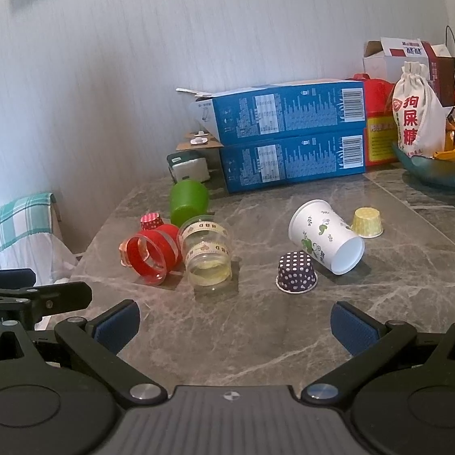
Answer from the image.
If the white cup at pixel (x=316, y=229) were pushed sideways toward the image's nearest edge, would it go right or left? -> right
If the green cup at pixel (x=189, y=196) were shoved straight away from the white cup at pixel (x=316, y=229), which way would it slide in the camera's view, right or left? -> left
